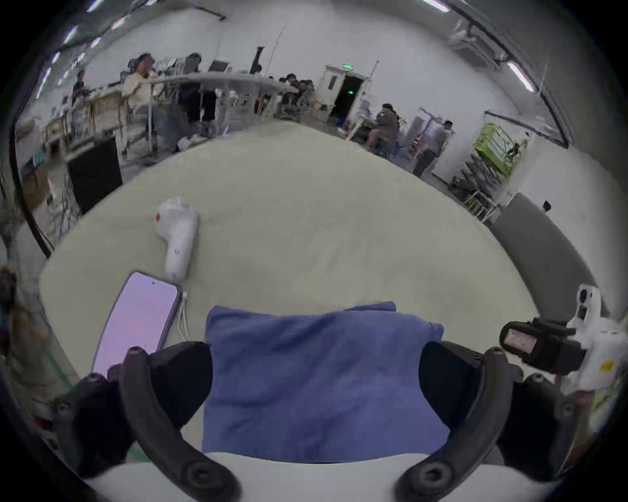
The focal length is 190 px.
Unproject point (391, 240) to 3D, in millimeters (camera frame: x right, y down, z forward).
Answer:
(175, -26, 400)

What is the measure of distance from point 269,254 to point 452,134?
814.5 centimetres

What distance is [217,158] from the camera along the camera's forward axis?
420 mm

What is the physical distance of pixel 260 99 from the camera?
134.74 inches

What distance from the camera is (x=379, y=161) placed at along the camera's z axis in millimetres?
982

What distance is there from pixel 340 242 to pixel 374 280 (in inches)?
3.59

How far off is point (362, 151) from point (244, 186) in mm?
936

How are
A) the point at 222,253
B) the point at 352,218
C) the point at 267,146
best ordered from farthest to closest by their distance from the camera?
the point at 267,146, the point at 352,218, the point at 222,253

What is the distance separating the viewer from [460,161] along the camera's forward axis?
17.499 feet

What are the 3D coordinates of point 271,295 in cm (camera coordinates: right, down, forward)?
(-5.3, 5.4, 22.3)

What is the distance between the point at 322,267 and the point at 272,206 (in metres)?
0.157

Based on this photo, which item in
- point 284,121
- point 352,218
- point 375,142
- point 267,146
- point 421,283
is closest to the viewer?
point 421,283

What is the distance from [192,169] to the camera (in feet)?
1.162

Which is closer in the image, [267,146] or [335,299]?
[335,299]

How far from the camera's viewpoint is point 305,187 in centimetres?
43.6

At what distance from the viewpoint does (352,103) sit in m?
5.056

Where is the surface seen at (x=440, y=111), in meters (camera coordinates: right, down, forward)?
(4.492, -4.969, 4.349)

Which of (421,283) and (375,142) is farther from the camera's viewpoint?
(375,142)

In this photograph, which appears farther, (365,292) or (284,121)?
(284,121)

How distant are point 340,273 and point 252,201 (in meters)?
0.212

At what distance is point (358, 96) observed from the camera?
187.57 inches

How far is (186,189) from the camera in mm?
301

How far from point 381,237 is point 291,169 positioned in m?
0.305
